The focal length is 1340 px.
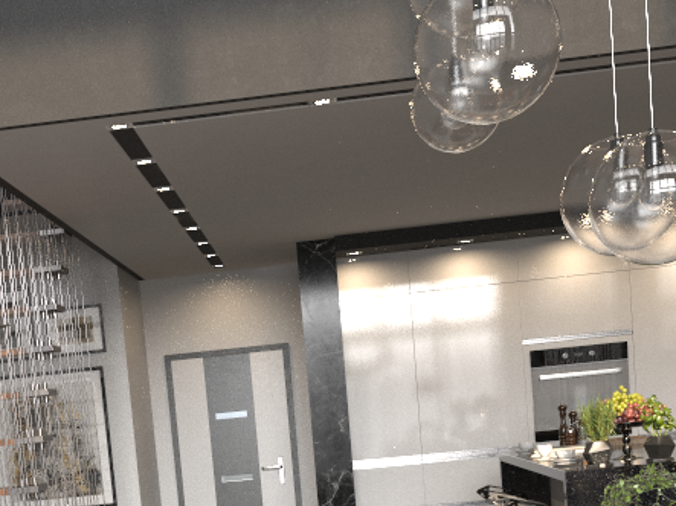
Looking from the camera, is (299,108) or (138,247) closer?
(299,108)

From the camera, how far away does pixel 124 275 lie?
32.1ft

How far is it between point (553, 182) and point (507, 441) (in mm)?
2327

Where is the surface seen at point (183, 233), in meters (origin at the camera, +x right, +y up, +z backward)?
(-0.92, 0.12, -8.19)

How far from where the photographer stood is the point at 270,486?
10.4 meters

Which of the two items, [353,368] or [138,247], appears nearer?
[138,247]

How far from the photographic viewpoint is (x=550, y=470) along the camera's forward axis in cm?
672

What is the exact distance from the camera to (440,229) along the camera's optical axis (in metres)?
9.16

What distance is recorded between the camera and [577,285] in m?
9.59

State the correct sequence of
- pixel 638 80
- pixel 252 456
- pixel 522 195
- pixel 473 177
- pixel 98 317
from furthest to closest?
pixel 252 456
pixel 98 317
pixel 522 195
pixel 473 177
pixel 638 80

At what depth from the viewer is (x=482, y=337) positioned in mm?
9539

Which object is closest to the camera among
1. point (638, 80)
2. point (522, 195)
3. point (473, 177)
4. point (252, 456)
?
point (638, 80)

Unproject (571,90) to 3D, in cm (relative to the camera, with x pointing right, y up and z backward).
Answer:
(86, 58, -544)

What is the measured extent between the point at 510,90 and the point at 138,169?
152 inches

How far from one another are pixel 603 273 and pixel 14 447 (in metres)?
4.24

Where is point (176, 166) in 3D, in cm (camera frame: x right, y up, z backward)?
(-70, 37, -600)

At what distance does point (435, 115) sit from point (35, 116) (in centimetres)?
237

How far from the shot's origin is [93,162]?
5.68 m

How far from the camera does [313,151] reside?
238 inches

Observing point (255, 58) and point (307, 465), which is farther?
point (307, 465)

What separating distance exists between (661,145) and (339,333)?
672 cm

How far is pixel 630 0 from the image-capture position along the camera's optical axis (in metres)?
4.92

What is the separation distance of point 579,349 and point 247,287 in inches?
103
